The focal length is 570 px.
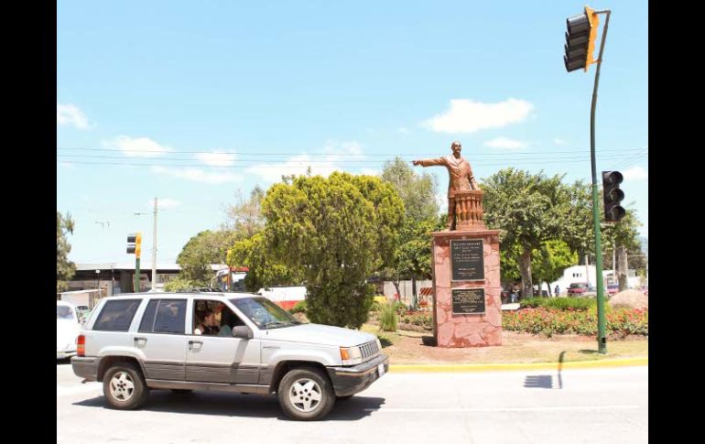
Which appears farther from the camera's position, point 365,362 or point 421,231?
point 421,231

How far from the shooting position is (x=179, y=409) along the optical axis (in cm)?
824

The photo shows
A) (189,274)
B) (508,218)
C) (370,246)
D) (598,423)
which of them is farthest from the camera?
(189,274)

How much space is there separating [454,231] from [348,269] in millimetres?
2886

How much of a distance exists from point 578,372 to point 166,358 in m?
7.83

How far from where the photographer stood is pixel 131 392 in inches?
320

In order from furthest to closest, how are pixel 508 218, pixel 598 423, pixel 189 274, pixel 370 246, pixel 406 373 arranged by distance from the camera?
pixel 189 274 > pixel 508 218 > pixel 370 246 > pixel 406 373 > pixel 598 423

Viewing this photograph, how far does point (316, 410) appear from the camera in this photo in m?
7.36

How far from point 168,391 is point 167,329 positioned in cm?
201

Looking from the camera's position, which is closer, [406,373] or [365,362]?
[365,362]

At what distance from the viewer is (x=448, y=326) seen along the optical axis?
46.6ft

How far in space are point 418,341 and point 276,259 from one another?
438cm

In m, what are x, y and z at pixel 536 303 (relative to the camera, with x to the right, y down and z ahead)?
(8.82, 3.91, 27.16)

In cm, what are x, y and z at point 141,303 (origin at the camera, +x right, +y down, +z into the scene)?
(-317, 123, 850)

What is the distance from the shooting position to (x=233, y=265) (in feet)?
124

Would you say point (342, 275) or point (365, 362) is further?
point (342, 275)

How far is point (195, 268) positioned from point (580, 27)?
4472cm

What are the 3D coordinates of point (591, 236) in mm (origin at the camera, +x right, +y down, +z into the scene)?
(13336, 819, 31609)

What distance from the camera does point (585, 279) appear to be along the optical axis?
260 ft

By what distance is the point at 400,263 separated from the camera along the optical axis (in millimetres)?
32312

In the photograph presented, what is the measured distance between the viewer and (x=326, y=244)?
14109 mm

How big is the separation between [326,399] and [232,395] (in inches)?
101

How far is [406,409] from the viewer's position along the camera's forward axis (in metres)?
8.00
